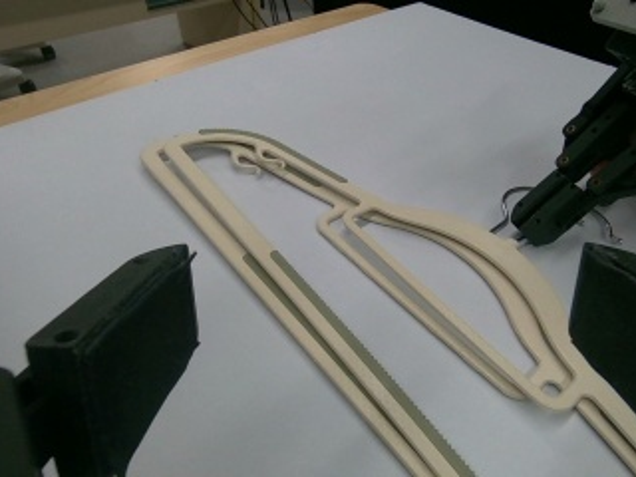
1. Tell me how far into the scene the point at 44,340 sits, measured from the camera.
0.063 m.
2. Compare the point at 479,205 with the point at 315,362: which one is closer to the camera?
Going with the point at 315,362.
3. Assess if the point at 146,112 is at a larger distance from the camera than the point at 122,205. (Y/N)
Y
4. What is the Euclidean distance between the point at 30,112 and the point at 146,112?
About 0.127 m apart.
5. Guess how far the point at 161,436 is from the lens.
0.181 m from the camera.
